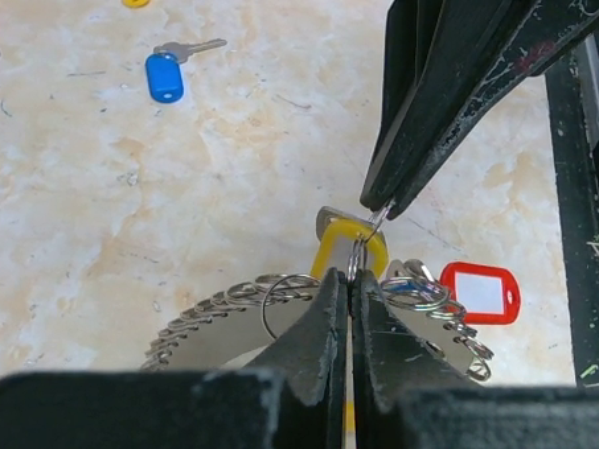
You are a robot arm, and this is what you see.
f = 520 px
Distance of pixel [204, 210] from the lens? About 30.4 centimeters.
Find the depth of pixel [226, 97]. About 36.1 centimeters.
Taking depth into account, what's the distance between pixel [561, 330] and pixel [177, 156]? About 24.7 centimeters.
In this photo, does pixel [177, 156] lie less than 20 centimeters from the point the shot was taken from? No.
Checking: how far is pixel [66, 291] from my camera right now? About 27.0 centimeters.
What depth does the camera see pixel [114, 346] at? About 25.5 centimeters.
